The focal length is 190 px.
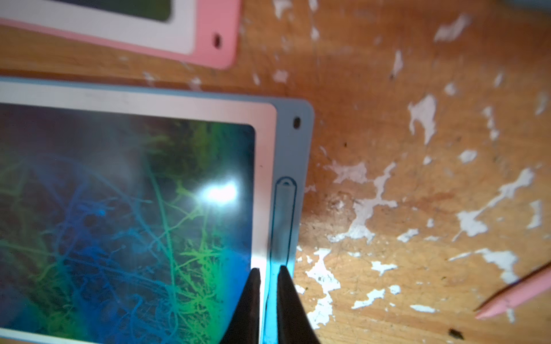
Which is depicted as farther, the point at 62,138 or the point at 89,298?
the point at 89,298

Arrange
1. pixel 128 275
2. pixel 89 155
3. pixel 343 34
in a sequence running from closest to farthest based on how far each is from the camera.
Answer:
pixel 343 34
pixel 89 155
pixel 128 275

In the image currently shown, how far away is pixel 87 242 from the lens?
0.115 metres

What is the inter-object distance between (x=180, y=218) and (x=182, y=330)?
0.086 m

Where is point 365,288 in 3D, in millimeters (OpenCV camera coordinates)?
(56, 66, 114)

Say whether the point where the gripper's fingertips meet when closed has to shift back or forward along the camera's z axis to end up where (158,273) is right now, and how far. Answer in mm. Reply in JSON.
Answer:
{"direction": "forward", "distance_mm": 24}

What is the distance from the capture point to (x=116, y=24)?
0.079m

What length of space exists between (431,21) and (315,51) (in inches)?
1.68

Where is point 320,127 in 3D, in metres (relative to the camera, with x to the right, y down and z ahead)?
(0.023, -0.017, 0.087)

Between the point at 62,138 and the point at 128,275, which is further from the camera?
the point at 128,275

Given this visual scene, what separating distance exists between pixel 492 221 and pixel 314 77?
0.108m

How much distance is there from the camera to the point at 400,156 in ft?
0.288

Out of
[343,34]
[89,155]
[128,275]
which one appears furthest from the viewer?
[128,275]

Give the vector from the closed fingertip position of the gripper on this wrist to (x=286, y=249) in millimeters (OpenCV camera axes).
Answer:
(9, -8, 13)

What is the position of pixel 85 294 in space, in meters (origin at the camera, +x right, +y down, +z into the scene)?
(-0.125, 0.080, 0.131)

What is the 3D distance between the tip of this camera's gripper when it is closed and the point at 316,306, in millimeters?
49

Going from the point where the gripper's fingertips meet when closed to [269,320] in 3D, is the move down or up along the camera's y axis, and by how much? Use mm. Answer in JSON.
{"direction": "down", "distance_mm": 41}

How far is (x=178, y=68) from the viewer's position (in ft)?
0.276

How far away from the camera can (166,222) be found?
0.107 meters

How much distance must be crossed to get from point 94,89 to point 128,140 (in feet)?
0.081

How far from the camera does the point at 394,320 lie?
11.9 centimetres

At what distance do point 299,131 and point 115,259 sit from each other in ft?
0.429

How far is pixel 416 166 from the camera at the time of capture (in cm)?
8.9

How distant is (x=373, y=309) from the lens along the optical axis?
11.8 centimetres

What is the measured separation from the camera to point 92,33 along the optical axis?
81mm

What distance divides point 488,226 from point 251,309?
0.389 feet

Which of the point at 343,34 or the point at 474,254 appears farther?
the point at 474,254
